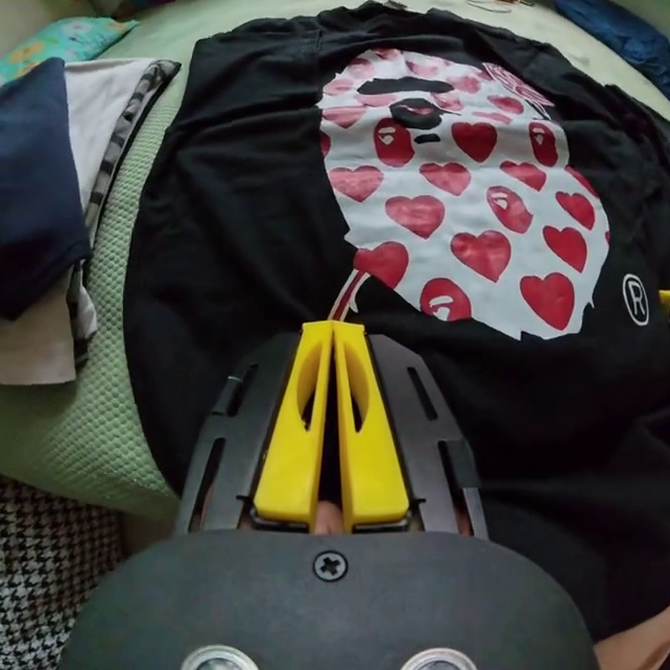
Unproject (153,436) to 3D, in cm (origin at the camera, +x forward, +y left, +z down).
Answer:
(18.2, 13.3, 7.3)

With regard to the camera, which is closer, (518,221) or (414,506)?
(414,506)

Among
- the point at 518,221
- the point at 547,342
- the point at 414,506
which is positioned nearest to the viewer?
the point at 414,506

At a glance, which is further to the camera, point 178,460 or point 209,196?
point 209,196

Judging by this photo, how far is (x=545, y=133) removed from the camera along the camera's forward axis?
20.5cm

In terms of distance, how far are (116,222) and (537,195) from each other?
38.7 centimetres

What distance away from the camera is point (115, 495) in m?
0.194

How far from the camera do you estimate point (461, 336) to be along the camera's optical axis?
6.70 inches

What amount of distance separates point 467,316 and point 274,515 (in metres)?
0.160

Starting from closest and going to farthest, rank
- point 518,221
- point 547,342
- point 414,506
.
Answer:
1. point 414,506
2. point 547,342
3. point 518,221

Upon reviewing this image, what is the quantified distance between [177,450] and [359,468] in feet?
0.532

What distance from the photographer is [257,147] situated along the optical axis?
0.227 metres

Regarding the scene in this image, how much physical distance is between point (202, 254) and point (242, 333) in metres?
0.072

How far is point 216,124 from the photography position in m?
0.238

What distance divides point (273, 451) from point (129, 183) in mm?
312

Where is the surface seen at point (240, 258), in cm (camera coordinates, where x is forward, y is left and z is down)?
(19.8, 6.7, -5.5)

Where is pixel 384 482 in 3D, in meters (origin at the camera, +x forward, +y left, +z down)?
(0.067, -0.012, 0.037)

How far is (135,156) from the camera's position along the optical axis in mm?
242

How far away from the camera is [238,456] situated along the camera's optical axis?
0.231 ft

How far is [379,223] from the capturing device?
7.86 inches

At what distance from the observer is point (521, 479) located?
0.159 meters

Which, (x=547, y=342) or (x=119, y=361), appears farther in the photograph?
(x=119, y=361)

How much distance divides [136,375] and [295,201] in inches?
7.10
